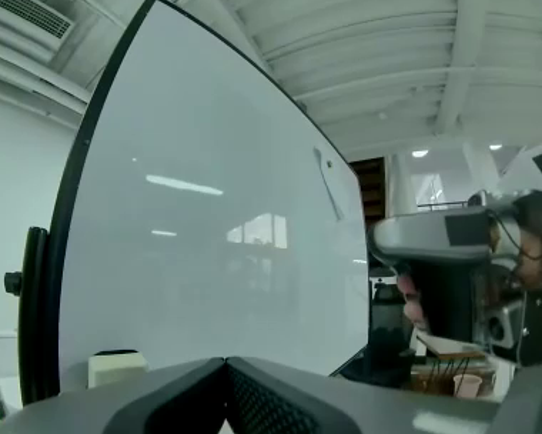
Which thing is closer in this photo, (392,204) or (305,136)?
(305,136)

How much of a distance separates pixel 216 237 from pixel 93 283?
0.191 metres

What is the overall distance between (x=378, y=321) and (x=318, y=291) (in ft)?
5.746

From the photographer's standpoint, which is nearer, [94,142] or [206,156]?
[94,142]

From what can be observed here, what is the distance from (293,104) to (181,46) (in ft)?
1.367

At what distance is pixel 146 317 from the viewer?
8.20 inches

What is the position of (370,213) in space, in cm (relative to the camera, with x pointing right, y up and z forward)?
(136.1, 6.6, 297.3)

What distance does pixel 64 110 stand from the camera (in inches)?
47.32

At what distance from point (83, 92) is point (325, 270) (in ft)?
6.416

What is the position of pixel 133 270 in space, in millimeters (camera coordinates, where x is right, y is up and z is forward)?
(-158, -61, 210)

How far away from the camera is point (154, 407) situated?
0.046 meters

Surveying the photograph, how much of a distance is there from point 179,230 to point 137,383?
0.236m

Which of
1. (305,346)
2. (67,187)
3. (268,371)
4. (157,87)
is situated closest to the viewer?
(268,371)

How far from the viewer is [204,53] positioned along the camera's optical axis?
407 millimetres

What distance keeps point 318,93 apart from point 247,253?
1.787 m

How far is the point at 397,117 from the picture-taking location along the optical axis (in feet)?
6.767

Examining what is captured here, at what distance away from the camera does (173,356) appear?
0.223 m

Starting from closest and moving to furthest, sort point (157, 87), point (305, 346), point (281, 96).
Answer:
point (157, 87) → point (305, 346) → point (281, 96)

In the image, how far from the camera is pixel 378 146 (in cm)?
242.3

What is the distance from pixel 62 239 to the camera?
15.0cm

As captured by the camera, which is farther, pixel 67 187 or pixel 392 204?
pixel 392 204

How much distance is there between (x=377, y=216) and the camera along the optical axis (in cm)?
290.0

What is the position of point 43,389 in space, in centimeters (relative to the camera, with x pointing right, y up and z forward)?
(-20.3, -15.9, 8.8)
